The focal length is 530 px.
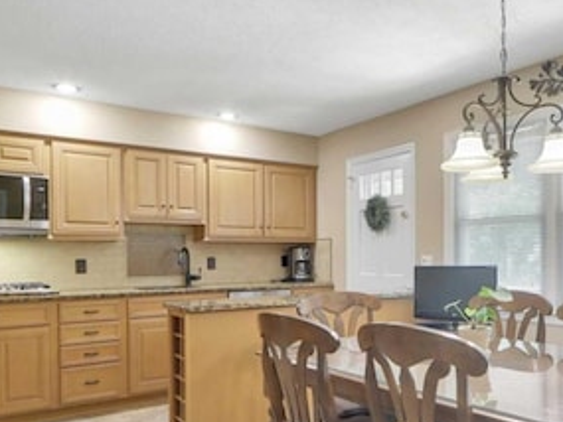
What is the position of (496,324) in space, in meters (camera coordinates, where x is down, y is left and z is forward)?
(0.59, -1.12, 2.57)

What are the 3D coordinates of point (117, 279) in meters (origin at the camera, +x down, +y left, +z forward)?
(0.65, 1.42, 5.11)

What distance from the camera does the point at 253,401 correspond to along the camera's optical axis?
319 centimetres

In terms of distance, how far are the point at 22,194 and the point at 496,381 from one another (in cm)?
387

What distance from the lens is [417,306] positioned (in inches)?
148

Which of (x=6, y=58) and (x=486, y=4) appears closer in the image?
(x=486, y=4)

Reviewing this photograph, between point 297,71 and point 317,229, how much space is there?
2.23 meters

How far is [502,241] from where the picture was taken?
145 inches

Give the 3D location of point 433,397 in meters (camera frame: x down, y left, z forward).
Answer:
(0.53, -0.43, 1.41)

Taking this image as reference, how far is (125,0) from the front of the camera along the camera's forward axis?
3068 millimetres

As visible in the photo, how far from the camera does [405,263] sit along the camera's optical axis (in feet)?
14.9

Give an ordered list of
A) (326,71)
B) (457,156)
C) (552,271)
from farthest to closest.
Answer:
1. (326,71)
2. (552,271)
3. (457,156)

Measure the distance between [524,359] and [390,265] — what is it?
2.65 m

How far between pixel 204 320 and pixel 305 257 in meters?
2.81

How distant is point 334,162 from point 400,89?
4.89 feet

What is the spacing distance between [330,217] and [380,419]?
13.4ft

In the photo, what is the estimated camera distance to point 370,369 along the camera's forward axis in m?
1.58

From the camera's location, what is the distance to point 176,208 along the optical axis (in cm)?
509

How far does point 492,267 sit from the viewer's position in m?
3.51

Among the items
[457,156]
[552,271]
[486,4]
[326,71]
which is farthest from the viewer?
[326,71]

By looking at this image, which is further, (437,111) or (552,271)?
(437,111)

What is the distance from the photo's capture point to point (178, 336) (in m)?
3.26

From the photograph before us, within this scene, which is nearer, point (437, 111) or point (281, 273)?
point (437, 111)
